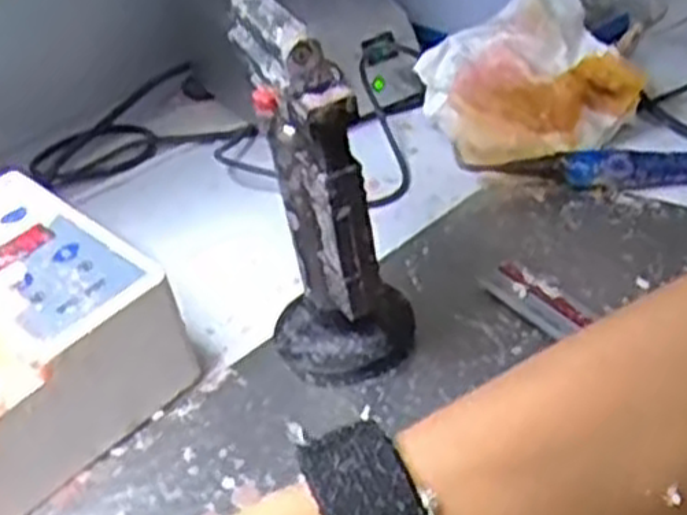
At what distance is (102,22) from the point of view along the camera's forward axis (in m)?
0.614

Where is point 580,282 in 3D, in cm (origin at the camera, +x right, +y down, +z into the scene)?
(10.6, 1.1, 43.8)

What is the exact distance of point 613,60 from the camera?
51.3 cm

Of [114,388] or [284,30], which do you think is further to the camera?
[114,388]

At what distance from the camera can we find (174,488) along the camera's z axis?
37.6cm

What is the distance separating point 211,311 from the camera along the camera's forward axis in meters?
0.462

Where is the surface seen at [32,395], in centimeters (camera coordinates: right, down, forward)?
(-11.3, 5.0, 36.4)

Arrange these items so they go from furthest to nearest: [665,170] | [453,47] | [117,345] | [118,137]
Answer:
[118,137] > [453,47] > [665,170] > [117,345]

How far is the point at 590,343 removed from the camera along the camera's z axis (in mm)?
242

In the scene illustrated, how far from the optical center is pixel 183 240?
513 millimetres

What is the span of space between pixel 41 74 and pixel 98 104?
0.037 meters

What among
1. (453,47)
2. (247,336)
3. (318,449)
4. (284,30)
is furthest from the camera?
(453,47)

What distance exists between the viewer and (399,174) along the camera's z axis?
1.756ft

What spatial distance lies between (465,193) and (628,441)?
0.296m

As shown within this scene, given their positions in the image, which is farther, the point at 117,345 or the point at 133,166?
the point at 133,166

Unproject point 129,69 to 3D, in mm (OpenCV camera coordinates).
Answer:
(-134, -118, 624)

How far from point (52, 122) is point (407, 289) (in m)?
0.288

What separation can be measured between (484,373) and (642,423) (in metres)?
0.173

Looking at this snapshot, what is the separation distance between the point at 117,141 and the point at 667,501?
17.93 inches

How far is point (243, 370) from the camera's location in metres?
0.423

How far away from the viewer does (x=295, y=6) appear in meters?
0.573

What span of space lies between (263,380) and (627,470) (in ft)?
0.701

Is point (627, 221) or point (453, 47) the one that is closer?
point (627, 221)
